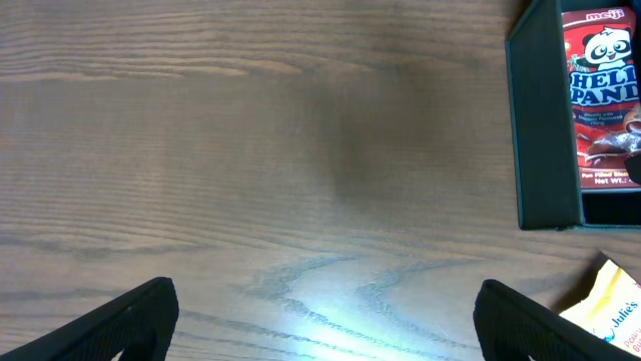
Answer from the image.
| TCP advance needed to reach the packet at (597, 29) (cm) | 19.7 |
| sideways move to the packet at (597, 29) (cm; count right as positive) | +20.6 |
